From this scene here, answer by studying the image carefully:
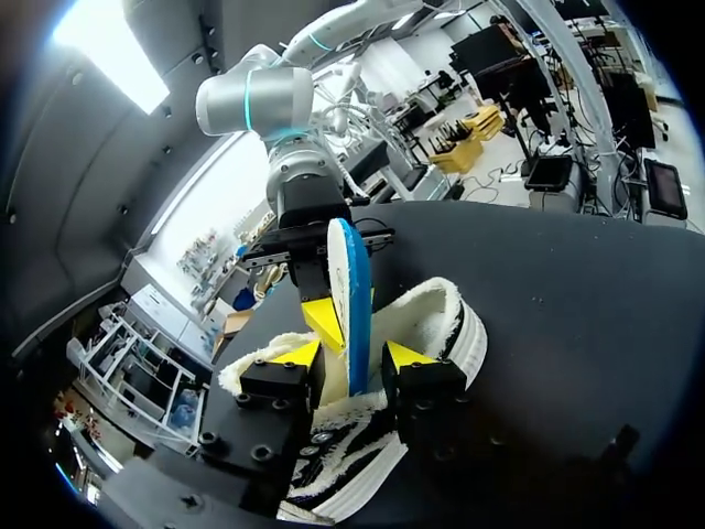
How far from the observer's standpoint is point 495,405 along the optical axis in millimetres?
107

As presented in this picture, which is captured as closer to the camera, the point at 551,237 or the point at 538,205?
the point at 551,237

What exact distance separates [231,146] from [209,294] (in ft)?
9.694

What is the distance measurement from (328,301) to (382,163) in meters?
1.345

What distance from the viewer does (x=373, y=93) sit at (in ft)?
4.487

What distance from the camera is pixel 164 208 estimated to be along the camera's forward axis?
128.75 inches

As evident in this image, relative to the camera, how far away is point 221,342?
1149 millimetres

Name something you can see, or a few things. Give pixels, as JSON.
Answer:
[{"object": "insole", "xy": [353, 299]}]

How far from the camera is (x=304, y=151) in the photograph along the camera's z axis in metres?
0.245

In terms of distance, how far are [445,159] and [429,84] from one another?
4543 mm

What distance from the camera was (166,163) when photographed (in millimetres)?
2998

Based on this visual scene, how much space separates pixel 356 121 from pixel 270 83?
183.5 cm

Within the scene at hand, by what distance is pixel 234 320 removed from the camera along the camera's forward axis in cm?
135.8

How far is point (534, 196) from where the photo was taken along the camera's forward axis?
727 mm

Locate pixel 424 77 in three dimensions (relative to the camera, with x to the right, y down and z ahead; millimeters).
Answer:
(1875, -4850, 4659)

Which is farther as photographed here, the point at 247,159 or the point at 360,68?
the point at 247,159

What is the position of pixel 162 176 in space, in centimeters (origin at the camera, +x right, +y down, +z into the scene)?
(-357.4, -151.5, 302.8)

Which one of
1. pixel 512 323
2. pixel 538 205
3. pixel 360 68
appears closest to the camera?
pixel 512 323
